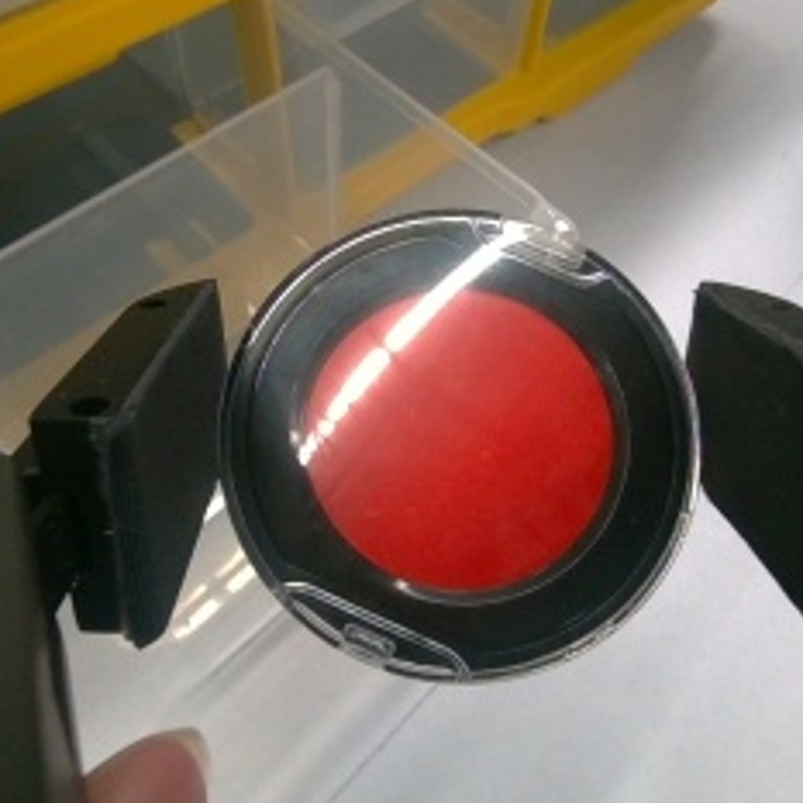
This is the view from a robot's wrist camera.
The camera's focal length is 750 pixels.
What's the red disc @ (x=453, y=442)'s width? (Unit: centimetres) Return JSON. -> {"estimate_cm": 3.7}
